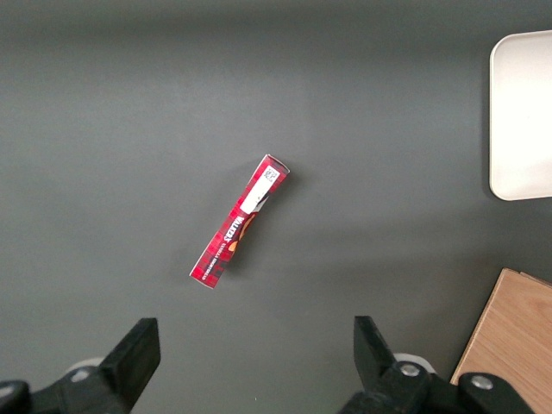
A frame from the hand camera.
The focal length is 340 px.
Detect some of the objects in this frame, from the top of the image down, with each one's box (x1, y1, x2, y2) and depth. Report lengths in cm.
white plastic tray: [490, 30, 552, 200]; 53.4 cm
red box: [190, 154, 290, 288]; 47.7 cm
light wooden box: [451, 268, 552, 414]; 52.3 cm

